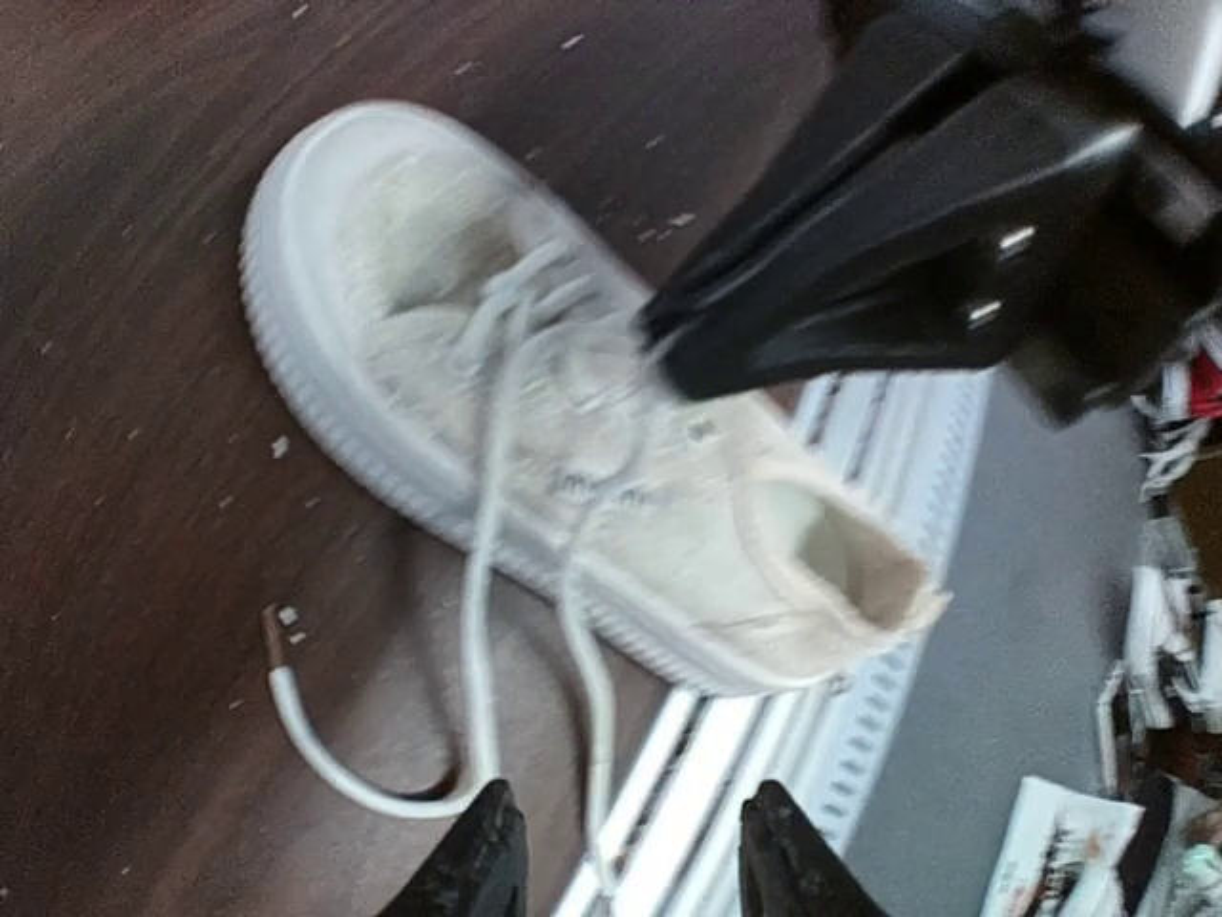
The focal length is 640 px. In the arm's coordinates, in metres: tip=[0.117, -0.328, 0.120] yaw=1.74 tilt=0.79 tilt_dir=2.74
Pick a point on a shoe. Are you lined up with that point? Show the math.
Shoe: at (440, 314)
Spot straight below the gripper: (479, 721)
Error right in the image ≈ -0.025 m
Error up in the image ≈ 0.106 m
Image right, in the arm's axes = (cos(yaw), sin(yaw)) = (cos(1.74), sin(1.74)) = (-0.168, 0.986)
Image up, in the arm's axes = (-sin(yaw), cos(yaw)) = (-0.986, -0.168)
Move = error right * image right + error up * image up = -0.025 * (-0.168, 0.986) + 0.106 * (-0.986, -0.168) = (-0.100, -0.042) m
Target = tip + move = (0.117, -0.328) + (-0.100, -0.042) = (0.017, -0.370) m
Distance to move = sqrt((-0.100)^2 + (-0.042)^2) = 0.108 m
Lined up (within 0.02 m)? 0.108 >= 0.02, so no
